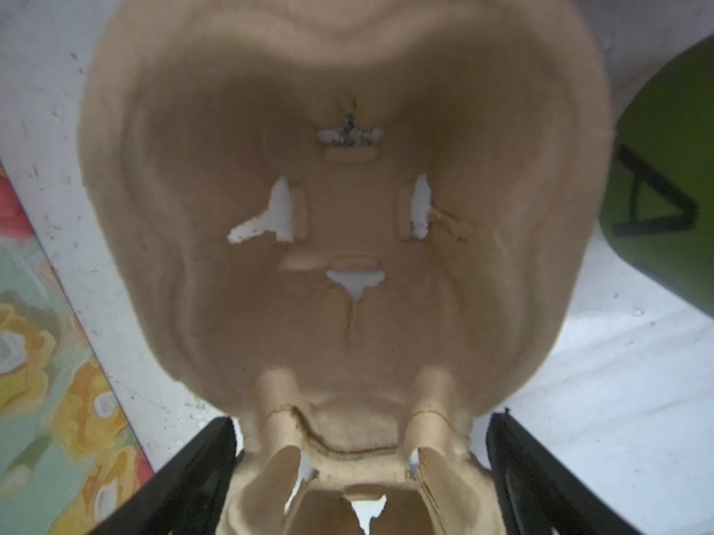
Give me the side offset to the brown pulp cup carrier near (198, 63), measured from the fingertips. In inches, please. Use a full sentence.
The arm's lateral step to align the jaws with the brown pulp cup carrier near (198, 63) is 1.2 inches left.
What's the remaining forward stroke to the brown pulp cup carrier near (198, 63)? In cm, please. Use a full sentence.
To be level with the brown pulp cup carrier near (198, 63), the gripper must still advance 0.5 centimeters.
